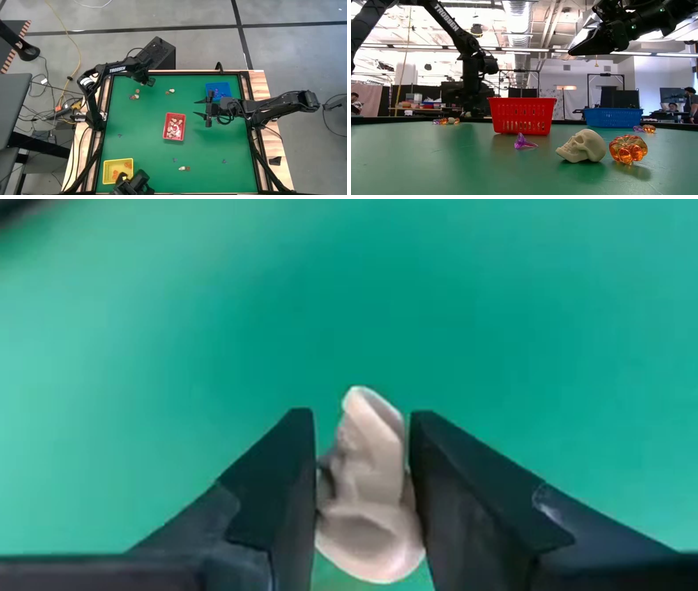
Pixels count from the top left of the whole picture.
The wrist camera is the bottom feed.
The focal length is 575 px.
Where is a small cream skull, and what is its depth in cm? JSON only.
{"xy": [363, 503], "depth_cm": 10.2}
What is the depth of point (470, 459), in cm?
8.3
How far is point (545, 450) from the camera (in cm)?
11.9
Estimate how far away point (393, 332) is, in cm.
11.6
